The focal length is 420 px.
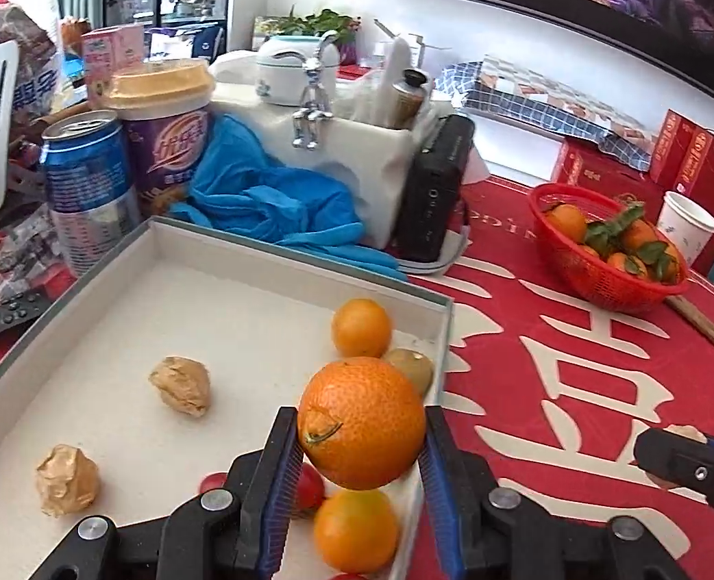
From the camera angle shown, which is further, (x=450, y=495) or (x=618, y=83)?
(x=618, y=83)

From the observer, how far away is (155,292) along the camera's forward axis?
0.830 ft

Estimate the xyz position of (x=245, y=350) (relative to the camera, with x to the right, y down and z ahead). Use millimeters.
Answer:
(-62, 34, 228)

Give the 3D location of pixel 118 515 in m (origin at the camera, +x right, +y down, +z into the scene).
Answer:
(-0.105, 0.097, 0.143)

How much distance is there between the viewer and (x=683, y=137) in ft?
3.533

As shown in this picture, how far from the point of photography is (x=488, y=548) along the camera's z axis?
0.065m

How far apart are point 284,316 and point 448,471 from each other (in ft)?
0.598

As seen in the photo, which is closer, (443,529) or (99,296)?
(443,529)

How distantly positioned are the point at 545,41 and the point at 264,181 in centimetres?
172.0

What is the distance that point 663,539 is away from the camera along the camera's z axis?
156mm

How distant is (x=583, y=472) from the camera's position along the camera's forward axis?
19.3 cm

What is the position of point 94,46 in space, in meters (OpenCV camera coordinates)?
(-0.204, -0.195, 0.242)

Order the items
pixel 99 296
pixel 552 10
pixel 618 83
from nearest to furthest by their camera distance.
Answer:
pixel 99 296 → pixel 552 10 → pixel 618 83

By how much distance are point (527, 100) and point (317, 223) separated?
135.3 cm

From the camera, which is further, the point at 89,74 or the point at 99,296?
the point at 89,74

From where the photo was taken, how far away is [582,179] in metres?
1.211

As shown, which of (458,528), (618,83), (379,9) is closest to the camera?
(458,528)

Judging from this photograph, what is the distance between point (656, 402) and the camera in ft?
0.779

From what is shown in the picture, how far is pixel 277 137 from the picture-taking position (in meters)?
0.288

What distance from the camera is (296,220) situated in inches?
10.52

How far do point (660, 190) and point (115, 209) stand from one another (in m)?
1.567

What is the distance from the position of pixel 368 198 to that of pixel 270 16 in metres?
1.912

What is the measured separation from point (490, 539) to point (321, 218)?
0.823 ft
